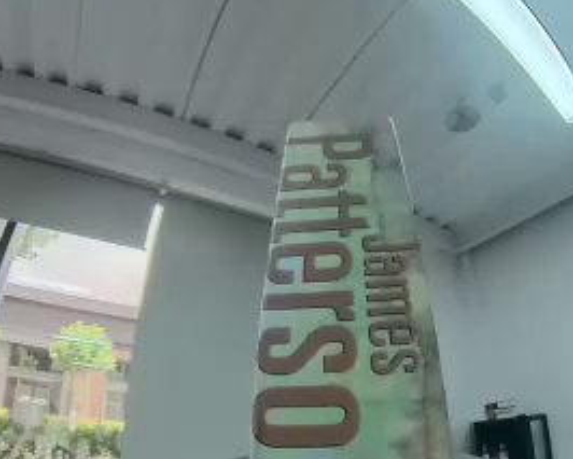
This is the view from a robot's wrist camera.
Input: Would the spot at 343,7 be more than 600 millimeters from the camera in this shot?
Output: yes
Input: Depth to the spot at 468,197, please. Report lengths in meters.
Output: around 2.649 meters
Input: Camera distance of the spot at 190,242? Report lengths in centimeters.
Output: around 215.0 centimeters
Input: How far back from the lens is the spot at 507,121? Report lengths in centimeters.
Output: around 193.5 centimeters
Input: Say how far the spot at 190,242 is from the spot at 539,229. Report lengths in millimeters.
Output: around 2914 millimeters
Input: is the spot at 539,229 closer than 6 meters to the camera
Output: yes
